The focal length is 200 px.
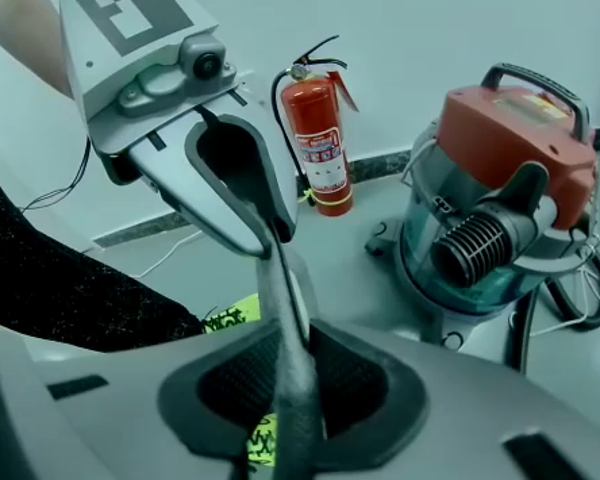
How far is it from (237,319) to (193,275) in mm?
309

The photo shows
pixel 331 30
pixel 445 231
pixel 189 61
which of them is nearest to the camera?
pixel 189 61

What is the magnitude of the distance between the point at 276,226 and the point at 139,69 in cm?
12.7

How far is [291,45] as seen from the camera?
1.169 ft

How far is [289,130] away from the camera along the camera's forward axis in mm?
494

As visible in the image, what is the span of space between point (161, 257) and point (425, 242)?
90.5cm

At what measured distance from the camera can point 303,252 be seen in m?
0.622

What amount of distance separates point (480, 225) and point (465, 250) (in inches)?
1.18

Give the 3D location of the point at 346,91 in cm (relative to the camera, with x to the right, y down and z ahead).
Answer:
(10.9, -33.8, 38.7)

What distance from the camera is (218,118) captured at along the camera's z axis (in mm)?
112

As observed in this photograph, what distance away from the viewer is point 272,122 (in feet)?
0.437

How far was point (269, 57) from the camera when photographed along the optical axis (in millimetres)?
378

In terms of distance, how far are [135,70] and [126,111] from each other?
24 mm

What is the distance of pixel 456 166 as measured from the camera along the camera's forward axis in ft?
0.612

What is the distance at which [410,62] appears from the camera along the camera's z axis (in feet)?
1.253

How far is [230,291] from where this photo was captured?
0.603m

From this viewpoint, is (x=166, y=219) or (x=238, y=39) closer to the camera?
(x=238, y=39)

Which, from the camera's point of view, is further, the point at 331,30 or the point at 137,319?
the point at 331,30

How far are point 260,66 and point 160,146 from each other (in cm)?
48.6

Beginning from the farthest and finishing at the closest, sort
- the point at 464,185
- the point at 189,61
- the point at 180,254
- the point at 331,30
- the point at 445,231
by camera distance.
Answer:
the point at 180,254, the point at 331,30, the point at 445,231, the point at 464,185, the point at 189,61

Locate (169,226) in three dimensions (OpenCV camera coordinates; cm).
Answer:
(-58.9, -5.1, 82.1)

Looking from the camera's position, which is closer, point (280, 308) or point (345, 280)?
point (280, 308)

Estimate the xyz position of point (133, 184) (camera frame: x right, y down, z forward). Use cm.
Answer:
(-65.7, -20.4, 64.1)
